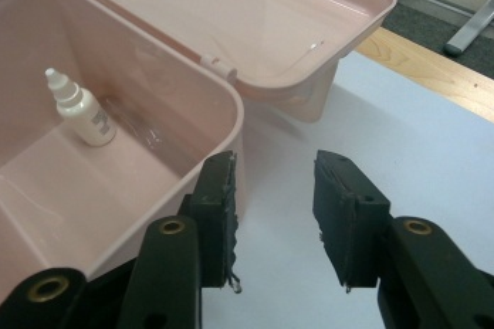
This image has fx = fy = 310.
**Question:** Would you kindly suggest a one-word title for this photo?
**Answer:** Gripper

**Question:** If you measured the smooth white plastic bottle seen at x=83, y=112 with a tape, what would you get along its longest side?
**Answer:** About 81 mm.

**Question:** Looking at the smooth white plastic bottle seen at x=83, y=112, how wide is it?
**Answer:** About 29 mm.

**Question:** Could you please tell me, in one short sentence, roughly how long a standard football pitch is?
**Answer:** A standard football pitch is roughly 105 metres long.

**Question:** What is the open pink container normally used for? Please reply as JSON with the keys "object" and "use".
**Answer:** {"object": "pink container", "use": "storing and holding small items"}

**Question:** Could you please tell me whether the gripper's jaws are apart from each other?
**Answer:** Yes, they are apart.

